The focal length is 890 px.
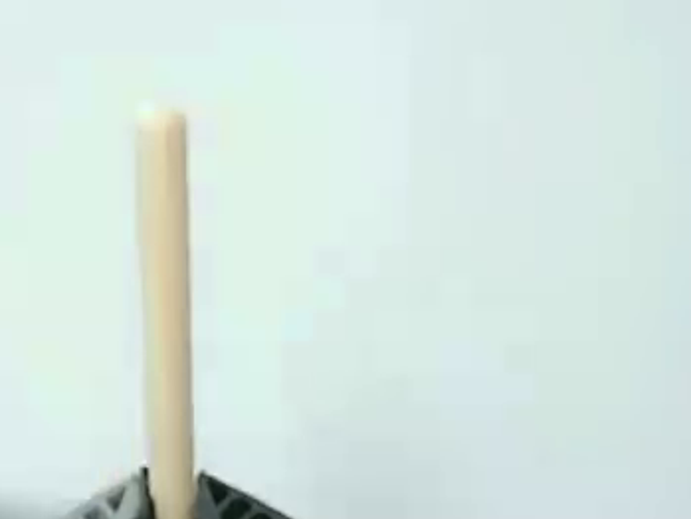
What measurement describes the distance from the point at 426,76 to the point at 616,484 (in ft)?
0.81

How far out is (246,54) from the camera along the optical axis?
0.41m

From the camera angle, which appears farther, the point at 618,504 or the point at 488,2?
the point at 618,504

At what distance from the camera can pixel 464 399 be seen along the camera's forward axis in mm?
487

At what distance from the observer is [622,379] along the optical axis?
47.4 centimetres

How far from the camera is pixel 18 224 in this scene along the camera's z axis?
45.1 centimetres

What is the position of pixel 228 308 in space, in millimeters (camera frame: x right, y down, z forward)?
(-61, 25, 468)

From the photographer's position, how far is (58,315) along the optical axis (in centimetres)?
47.1

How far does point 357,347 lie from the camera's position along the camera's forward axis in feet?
1.56

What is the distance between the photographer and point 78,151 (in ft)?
1.43

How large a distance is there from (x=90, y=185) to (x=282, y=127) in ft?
0.33

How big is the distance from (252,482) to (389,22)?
0.876 feet

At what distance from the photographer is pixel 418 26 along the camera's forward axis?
0.41 metres

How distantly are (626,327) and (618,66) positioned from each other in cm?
12.9

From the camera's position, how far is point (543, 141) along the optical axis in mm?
425

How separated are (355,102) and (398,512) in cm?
24.3

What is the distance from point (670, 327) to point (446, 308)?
0.11 m

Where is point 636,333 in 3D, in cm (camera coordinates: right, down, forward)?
(14.3, 3.8, 46.2)

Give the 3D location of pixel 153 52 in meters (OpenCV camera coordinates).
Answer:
(-0.088, -0.095, 0.414)
